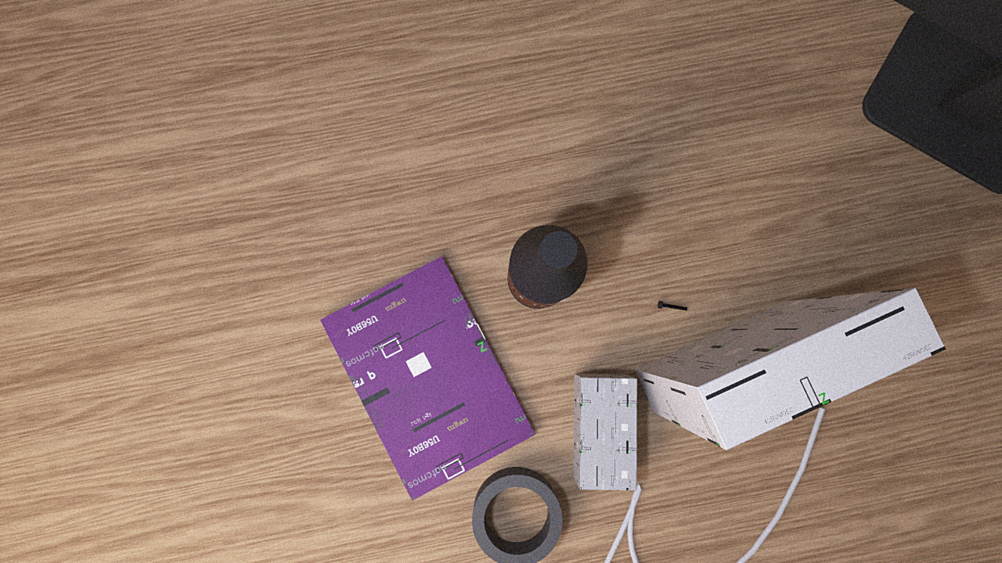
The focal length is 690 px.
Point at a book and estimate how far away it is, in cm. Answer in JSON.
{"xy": [427, 378], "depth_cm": 83.0}
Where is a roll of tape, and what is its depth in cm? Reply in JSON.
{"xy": [523, 548], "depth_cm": 80.6}
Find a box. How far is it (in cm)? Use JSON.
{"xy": [788, 363], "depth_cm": 58.0}
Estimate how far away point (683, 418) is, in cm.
69.3
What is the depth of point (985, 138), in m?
0.86
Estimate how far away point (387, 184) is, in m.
0.86
